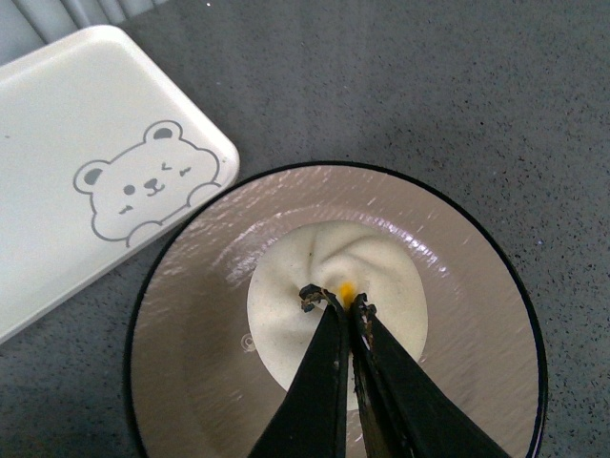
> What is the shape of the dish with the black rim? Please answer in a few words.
Round
> Taking depth into account, what's the distance between the grey speckled desk at pixel (429, 87) and the small round off-white steamed bun at pixel (396, 287) (centimeters)? Use a full sentence.
A straight line from the grey speckled desk at pixel (429, 87) to the small round off-white steamed bun at pixel (396, 287) would be 30.5 cm long.
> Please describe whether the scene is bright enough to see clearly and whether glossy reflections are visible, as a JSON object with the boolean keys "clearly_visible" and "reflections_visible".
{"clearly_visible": true, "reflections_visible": true}
> quick check: the small round off-white steamed bun at pixel (396, 287) or the grey speckled desk at pixel (429, 87) closer to cam? Use a full sentence.
Comparing how far the small round off-white steamed bun at pixel (396, 287) and the grey speckled desk at pixel (429, 87) are from the camera, the nearer is the small round off-white steamed bun.
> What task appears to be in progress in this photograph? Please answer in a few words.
Picking up or placing an object
> Can you tell how much farther the camera is from pixel (520, 126) than from pixel (110, 343) (centimeters)? Use a full sentence.
The depth of pixel (520, 126) exceeds that of pixel (110, 343) by 7.9 cm.
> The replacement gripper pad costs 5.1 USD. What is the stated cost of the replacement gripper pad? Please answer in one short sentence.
The replacement gripper pad costs 5.1 USD.
> Which is closer to the camera if you compare the flat rectangular cream-white plastic tray at pixel (66, 124) and pixel (595, 367)? Use a full sentence.
Of the flat rectangular cream-white plastic tray at pixel (66, 124) and pixel (595, 367), the one in front from the camera's view is pixel (595, 367).
